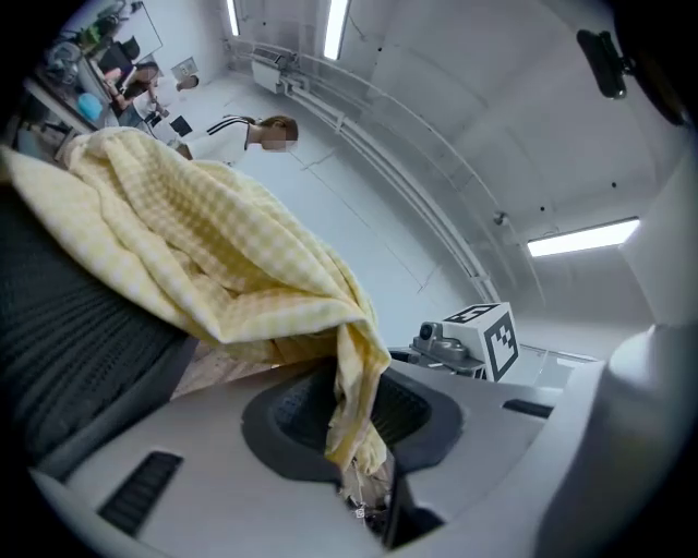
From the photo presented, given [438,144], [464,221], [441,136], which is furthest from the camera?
[464,221]

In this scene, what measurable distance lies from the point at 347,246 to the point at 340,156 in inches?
57.34

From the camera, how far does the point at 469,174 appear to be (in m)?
1.836

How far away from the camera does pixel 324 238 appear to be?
2079 millimetres

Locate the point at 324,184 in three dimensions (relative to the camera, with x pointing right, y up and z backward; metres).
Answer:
(-0.335, 1.315, -2.111)

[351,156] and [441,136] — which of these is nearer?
[441,136]

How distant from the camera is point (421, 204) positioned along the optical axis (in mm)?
1861

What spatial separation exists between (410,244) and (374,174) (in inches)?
47.30

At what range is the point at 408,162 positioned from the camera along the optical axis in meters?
2.135

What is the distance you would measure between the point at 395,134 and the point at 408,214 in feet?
4.359

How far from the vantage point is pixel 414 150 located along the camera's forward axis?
2.049 metres

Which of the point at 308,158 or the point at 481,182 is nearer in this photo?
the point at 481,182

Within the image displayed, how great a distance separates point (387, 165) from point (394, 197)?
58.0 centimetres

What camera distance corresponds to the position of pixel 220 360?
111.0 cm

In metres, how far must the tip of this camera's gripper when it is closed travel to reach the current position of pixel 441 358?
0.092

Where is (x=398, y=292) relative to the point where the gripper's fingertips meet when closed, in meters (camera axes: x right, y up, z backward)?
(0.680, -0.139, -2.098)

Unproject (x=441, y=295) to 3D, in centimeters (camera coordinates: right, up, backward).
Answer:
(141.8, -26.4, -232.9)

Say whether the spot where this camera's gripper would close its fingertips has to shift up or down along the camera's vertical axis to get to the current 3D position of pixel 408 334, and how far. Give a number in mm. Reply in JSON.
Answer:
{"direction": "down", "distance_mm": 727}

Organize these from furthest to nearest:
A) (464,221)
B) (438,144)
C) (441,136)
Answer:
1. (464,221)
2. (438,144)
3. (441,136)

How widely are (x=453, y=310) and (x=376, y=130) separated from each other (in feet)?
10.149

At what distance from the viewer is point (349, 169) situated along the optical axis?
219.2 centimetres

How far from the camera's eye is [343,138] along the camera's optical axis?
2.197 m

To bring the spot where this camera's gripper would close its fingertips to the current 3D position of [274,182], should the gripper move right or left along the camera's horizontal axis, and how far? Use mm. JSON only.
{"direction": "left", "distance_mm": 1027}

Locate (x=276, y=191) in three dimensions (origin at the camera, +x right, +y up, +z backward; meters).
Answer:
(-0.971, 1.184, -1.975)

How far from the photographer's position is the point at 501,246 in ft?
6.416

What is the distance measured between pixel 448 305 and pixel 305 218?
96.94 inches

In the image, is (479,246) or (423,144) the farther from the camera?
(479,246)
